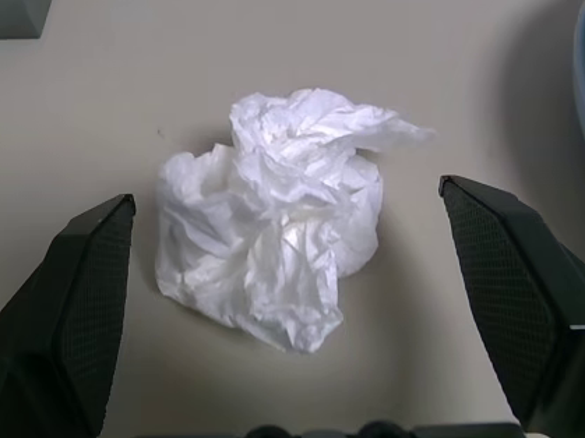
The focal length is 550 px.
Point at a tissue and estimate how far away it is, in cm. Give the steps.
Pixel: (275, 214)
Edges: (216, 319), (325, 90)
Size in the image = √((325 - 216)² + (319 - 90)²) = 254 px
Actual size ≈ 6.2 cm
Depth = focal length · actual size / size in the image = 550 · 6.2 / 254 = 13.4 cm
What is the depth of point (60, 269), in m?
0.093
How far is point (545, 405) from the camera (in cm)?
8.6
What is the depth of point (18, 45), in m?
0.189
